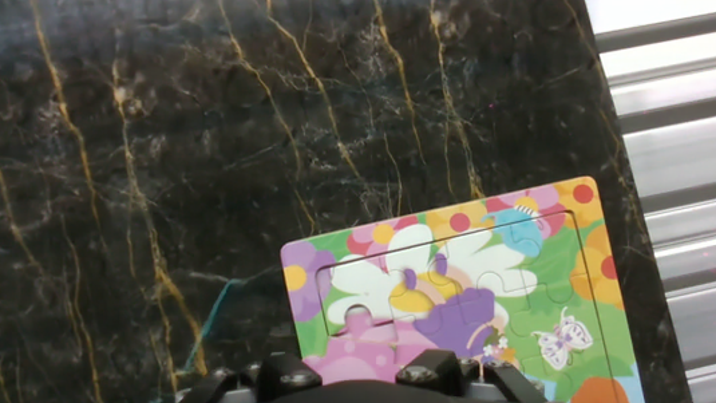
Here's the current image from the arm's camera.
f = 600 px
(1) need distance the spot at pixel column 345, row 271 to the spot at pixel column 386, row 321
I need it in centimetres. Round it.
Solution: Approximately 3 cm.
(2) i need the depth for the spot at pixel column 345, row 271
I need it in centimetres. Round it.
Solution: Approximately 27 cm.
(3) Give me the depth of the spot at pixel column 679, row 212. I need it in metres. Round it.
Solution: Approximately 0.29 m.
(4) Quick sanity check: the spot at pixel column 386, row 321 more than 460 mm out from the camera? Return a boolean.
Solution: False
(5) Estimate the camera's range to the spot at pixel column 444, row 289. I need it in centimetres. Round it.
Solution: Approximately 27 cm.
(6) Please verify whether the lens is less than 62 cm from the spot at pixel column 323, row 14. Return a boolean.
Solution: True
